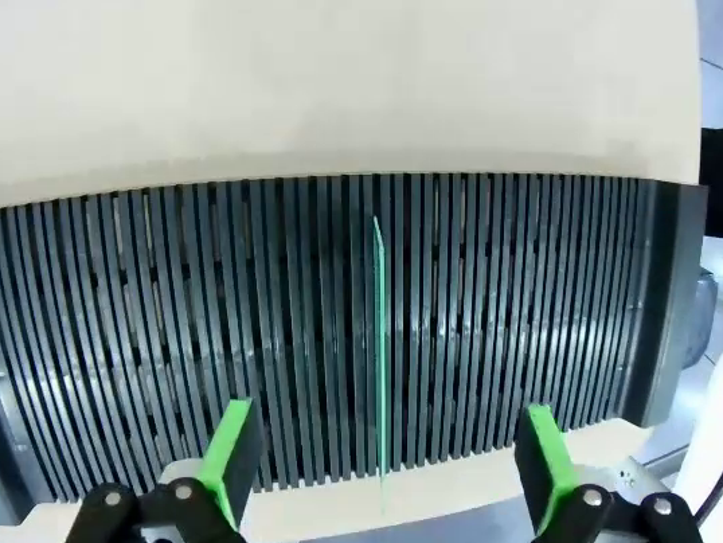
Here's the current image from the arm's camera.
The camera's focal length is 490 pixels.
Pick the nearer of the BCB at (380, 336) and pixel (128, 222). Tell me briefly.
Answer:
Pixel (128, 222).
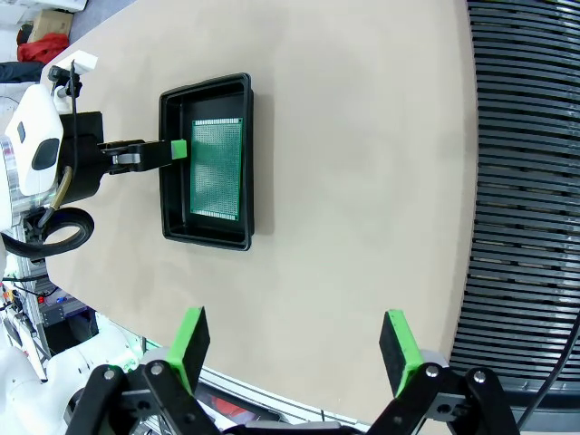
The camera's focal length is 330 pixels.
Pick the nearer of the long black ribbed rack at (526, 180) and pixel (337, 400). Tell me briefly.
Answer:
The long black ribbed rack at (526, 180).
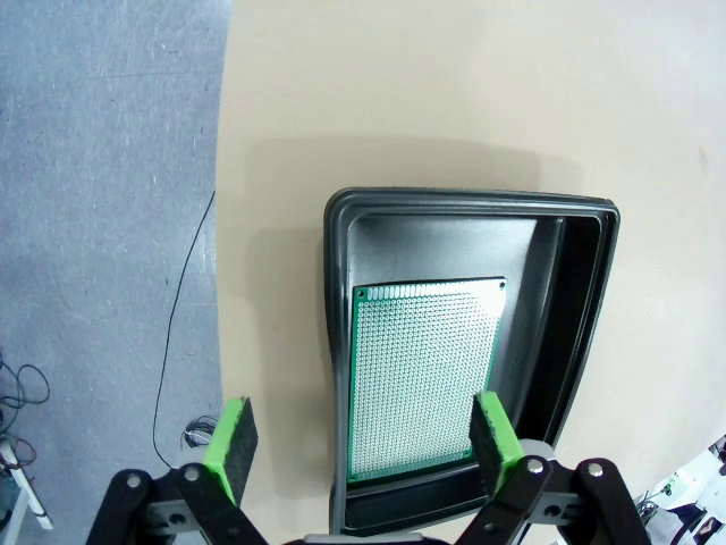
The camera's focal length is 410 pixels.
Pick the nearer of the shallow black plastic tray at (472, 201) and pixel (146, 404). Tell me briefly.
Answer:
The shallow black plastic tray at (472, 201).
